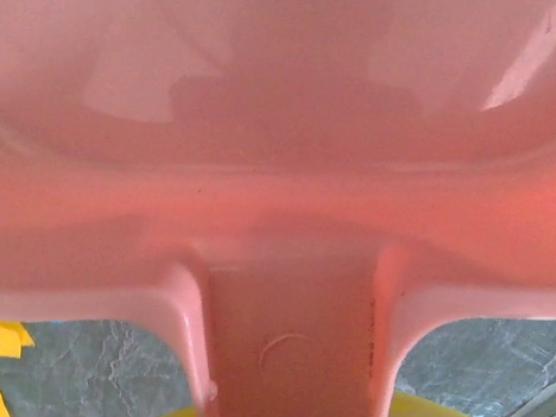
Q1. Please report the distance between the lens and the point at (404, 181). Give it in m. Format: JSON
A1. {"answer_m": 0.075}

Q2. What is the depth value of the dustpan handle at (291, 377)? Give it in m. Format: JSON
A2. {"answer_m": 0.064}

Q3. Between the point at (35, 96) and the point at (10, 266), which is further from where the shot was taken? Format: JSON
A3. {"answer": "point at (35, 96)"}

